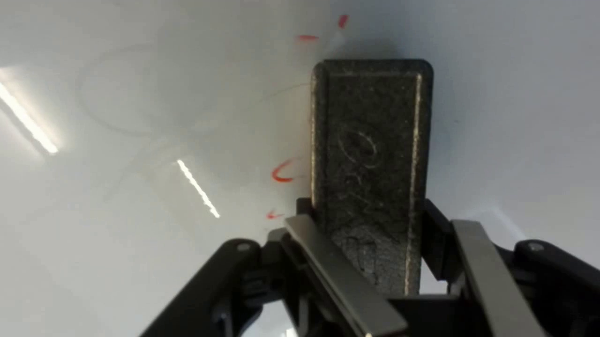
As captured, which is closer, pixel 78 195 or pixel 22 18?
pixel 22 18

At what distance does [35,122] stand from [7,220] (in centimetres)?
5.0

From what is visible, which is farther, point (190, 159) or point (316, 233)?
point (190, 159)

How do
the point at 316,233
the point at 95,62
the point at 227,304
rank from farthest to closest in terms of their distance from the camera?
the point at 95,62 > the point at 316,233 > the point at 227,304

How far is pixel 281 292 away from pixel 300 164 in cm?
7.6

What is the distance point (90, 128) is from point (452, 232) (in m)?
0.16

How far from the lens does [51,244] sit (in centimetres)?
16.8

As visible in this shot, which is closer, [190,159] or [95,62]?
[95,62]

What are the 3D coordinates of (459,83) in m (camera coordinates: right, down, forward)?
(0.082, -0.045, 0.179)

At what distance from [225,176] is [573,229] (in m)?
0.22

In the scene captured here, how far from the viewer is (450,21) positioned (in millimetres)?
168

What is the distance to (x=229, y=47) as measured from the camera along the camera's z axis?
154mm

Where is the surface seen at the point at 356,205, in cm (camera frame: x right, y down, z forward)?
(2.4, 1.5, 15.0)

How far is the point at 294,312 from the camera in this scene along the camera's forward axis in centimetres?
11.6

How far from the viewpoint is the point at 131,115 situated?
156 mm

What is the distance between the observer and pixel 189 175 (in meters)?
0.17

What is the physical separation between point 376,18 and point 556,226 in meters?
0.18

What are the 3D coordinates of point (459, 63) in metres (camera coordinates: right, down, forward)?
(0.080, -0.054, 0.175)

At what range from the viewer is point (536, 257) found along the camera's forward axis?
0.376 feet

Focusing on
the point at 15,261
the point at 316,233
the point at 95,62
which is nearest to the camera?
the point at 316,233

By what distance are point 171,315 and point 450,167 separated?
0.541ft

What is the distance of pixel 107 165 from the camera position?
16.1 centimetres

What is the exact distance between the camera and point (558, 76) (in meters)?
0.19
